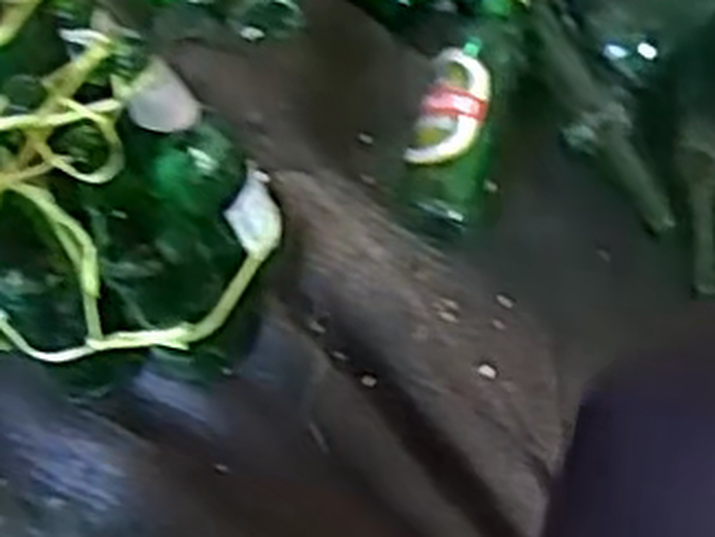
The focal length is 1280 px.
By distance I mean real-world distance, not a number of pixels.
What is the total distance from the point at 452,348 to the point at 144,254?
0.237 meters

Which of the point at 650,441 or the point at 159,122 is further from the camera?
the point at 159,122

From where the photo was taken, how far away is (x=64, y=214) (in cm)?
79.4

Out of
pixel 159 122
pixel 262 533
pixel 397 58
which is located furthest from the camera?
pixel 397 58

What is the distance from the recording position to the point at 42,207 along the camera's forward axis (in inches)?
31.02

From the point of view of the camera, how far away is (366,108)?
105.9 centimetres

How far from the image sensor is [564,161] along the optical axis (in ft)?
3.197

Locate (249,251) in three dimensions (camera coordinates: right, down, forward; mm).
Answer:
(-76, -12, 908)

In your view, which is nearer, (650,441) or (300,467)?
(650,441)

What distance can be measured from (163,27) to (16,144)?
353 mm

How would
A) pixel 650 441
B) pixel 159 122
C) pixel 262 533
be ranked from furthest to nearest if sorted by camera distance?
pixel 262 533
pixel 159 122
pixel 650 441

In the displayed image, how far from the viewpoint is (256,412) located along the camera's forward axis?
2.980 feet

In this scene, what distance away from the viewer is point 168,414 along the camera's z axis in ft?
3.066

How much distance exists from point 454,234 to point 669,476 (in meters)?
0.518

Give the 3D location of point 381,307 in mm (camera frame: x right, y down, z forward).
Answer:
(18, 28, 937)

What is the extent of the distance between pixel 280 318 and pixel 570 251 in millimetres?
226

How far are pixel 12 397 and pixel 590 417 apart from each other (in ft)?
2.032

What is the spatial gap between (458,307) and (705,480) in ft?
1.695

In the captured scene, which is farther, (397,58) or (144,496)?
(397,58)

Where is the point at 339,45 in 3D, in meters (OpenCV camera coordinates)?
(-0.015, -0.186, 1.060)

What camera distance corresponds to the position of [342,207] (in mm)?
988

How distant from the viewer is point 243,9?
102.9 cm

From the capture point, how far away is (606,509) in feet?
1.472
